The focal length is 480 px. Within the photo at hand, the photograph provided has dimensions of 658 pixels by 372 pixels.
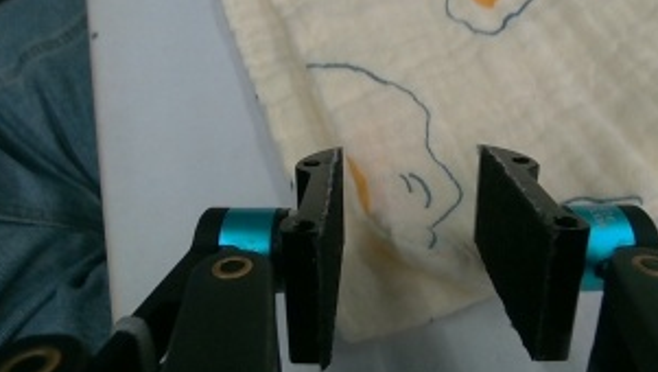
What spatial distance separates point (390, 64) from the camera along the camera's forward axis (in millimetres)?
143

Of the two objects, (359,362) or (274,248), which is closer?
(274,248)

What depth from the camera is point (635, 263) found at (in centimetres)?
6.4

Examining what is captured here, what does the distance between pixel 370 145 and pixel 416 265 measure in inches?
1.44

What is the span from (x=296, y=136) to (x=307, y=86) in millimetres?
19

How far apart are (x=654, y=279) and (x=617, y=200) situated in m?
0.054

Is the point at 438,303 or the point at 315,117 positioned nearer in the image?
the point at 438,303

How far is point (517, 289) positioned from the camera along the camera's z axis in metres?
0.077

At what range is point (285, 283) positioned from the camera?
72 mm

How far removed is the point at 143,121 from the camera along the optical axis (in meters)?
0.155

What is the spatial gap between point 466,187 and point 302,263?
64 millimetres

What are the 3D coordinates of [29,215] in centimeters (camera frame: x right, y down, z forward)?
(-16.1, 1.6, 26.8)

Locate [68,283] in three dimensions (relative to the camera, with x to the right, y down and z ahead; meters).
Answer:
(-0.134, 0.050, 0.257)

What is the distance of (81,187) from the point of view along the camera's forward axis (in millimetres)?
303

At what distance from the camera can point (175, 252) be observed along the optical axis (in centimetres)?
13.0

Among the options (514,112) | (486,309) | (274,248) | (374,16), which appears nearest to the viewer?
(274,248)

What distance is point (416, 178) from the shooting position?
12.4 centimetres
